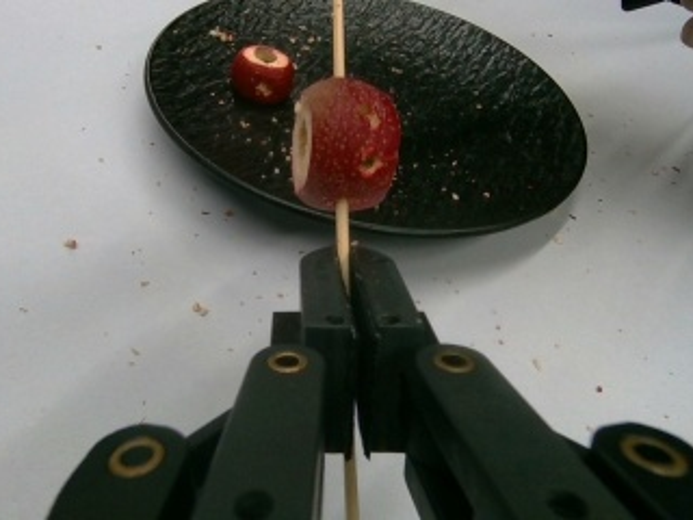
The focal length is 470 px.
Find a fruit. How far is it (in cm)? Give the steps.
Pixel: (347, 115)
Endpoints: (346, 79), (346, 200)
Apparent size = 200 − 79 = 121 px
True size ≈ 2.2 cm
Distance from the camera = focal length × true size / apparent size = 470 × 2.2 / 121 = 8.5 cm
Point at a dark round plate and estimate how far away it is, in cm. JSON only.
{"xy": [494, 152], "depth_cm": 21.9}
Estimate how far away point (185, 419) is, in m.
0.135
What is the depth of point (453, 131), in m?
0.230
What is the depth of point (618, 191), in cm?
23.2
